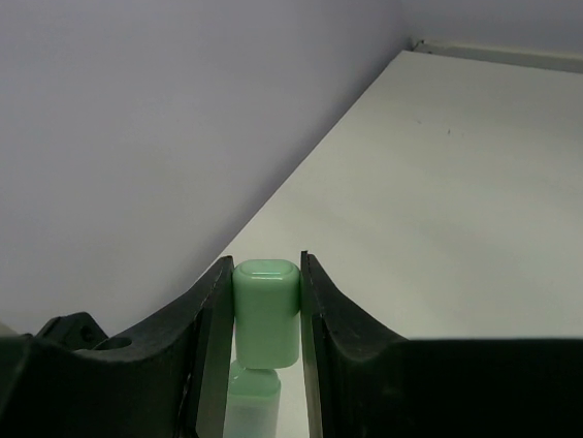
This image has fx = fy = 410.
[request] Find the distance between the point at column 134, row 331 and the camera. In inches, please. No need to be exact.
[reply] The camera is 3 inches from the point at column 134, row 331.
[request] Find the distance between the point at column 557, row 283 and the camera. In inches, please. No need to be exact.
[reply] The camera is 15 inches from the point at column 557, row 283.
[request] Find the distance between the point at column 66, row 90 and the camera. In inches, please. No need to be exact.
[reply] The camera is 17 inches from the point at column 66, row 90.
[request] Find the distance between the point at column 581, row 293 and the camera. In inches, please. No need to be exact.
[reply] The camera is 15 inches from the point at column 581, row 293.
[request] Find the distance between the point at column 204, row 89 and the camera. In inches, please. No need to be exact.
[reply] The camera is 21 inches from the point at column 204, row 89.
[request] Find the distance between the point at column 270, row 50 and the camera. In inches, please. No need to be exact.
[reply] The camera is 22 inches from the point at column 270, row 50.
